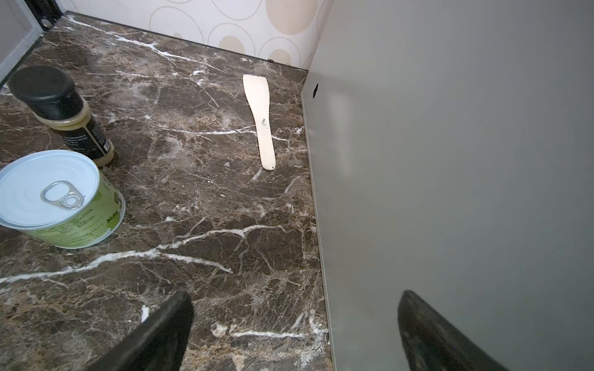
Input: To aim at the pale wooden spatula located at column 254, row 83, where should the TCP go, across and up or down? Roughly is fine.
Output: 0.07 m left, 0.07 m up
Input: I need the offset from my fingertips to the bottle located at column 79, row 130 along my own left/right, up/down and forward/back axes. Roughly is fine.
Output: 0.22 m left, 0.04 m up, 0.16 m forward
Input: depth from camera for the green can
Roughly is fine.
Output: 0.19 m
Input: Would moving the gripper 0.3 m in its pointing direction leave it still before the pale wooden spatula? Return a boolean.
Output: True
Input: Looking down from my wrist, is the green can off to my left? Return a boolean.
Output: True
